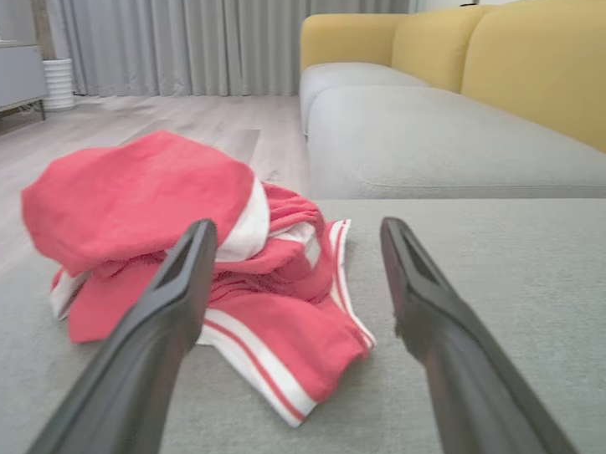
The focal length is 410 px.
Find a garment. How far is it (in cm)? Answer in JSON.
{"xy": [114, 201], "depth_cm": 25.5}
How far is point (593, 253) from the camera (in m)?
0.348
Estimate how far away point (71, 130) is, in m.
2.478
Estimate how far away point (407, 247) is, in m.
0.093
